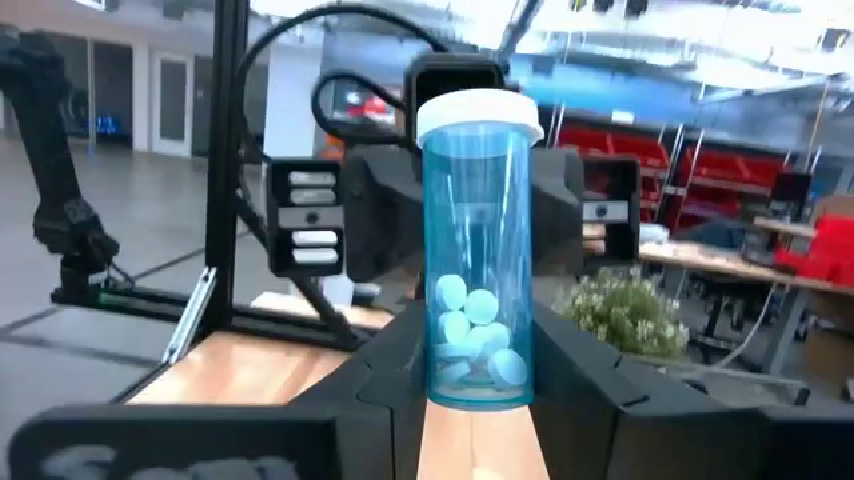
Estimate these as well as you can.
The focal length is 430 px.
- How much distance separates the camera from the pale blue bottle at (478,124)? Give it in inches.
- 3.2 inches or so.
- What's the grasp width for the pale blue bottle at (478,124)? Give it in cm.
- I'd estimate 2.1 centimetres.
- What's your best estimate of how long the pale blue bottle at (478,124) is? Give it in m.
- Roughly 0.062 metres.
